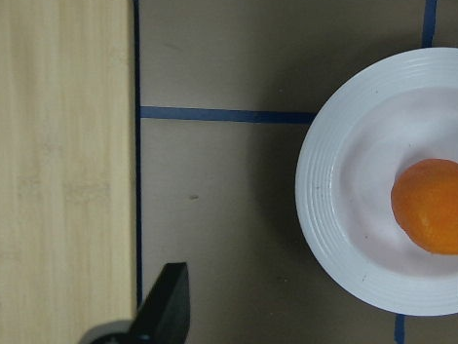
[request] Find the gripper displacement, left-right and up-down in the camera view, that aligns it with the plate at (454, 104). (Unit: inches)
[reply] Shift 4.8 inches to the right and 1.6 inches up.
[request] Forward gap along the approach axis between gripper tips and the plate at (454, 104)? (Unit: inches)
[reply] The plate at (454, 104) is 8.3 inches ahead.
